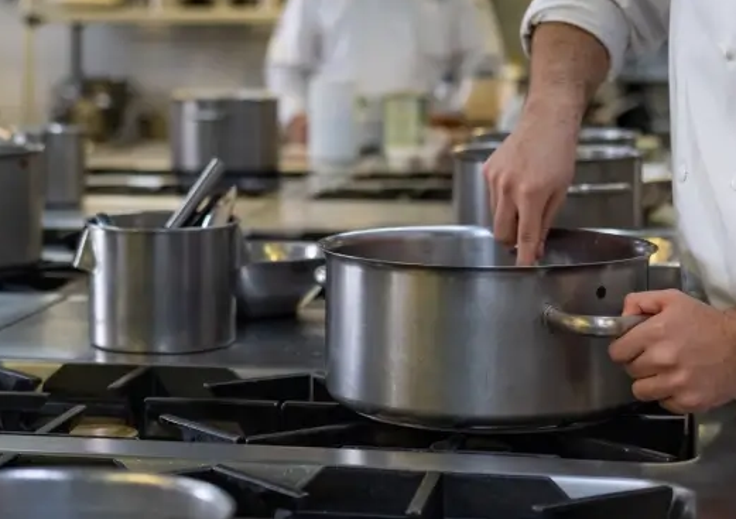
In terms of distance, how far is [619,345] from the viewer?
1.27 m

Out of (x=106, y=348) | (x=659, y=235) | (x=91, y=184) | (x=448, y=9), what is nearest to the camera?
(x=106, y=348)

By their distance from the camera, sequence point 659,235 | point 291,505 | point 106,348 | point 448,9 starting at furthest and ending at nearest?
point 448,9 → point 659,235 → point 106,348 → point 291,505

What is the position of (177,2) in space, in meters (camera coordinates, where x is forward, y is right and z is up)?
(6.06, -0.68, 0.92)

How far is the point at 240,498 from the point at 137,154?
3152 millimetres

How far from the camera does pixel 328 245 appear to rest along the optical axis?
4.81 feet

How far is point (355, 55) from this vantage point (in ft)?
16.5

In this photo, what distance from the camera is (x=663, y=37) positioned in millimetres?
1915

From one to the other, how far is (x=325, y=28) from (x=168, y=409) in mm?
3754

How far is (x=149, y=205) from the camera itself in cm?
301

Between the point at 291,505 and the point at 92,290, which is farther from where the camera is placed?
the point at 92,290

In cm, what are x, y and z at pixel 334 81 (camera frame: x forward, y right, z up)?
(390, -8, 41)

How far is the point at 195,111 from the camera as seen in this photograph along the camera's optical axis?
11.3 ft

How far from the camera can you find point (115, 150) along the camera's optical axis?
4.54 metres

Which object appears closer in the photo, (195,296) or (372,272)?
(372,272)

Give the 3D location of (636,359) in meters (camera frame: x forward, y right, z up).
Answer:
(1.28, 0.20, -0.07)

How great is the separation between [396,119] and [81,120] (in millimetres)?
2395

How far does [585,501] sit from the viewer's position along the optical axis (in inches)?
47.4

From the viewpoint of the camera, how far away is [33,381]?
163cm

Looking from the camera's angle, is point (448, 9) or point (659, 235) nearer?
point (659, 235)

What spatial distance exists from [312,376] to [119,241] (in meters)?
0.25

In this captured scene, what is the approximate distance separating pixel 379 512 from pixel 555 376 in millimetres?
203

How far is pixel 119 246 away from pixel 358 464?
52cm
